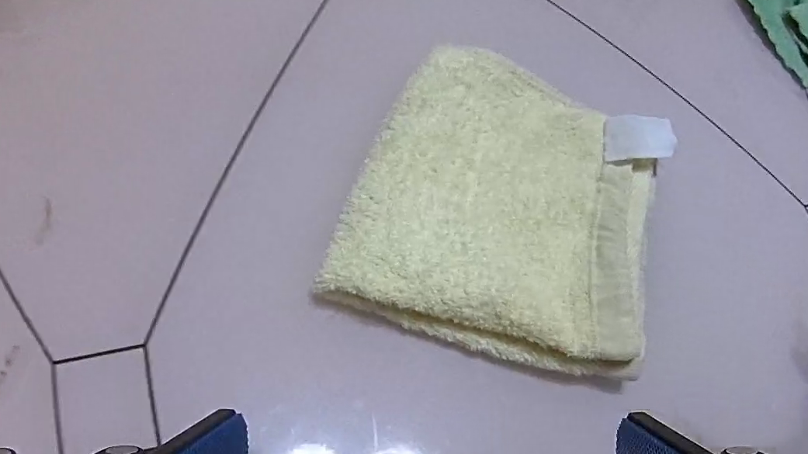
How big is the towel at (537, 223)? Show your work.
True size ≈ 13.2 cm
Opposite edges: (366, 160), (642, 262)
Apparent size = √((642 − 366)² + (262 − 160)²) = 294 px
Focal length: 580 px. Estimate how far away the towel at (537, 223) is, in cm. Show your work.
Distance from the camera = focal length × true size / apparent size = 580 × 13.2 / 294 = 26.0 cm
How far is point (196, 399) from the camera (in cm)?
21.0
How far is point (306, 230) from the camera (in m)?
0.251
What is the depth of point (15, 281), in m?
0.215
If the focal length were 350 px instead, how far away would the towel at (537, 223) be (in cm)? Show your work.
Distance from the camera = focal length × true size / apparent size = 350 × 13.2 / 294 = 15.7 cm
